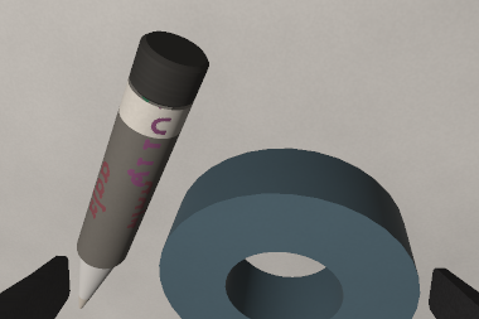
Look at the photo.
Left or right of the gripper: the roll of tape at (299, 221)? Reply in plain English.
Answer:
Hmm, right.
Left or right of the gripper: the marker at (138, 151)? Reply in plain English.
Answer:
Hmm, left.
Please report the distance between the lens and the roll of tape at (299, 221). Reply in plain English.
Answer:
I'd say 3.8 inches.
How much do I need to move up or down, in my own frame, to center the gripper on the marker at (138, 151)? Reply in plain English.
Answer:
1.6 inches up in the wrist view.
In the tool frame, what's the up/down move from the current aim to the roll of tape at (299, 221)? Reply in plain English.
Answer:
1.0 inches up in the wrist view.
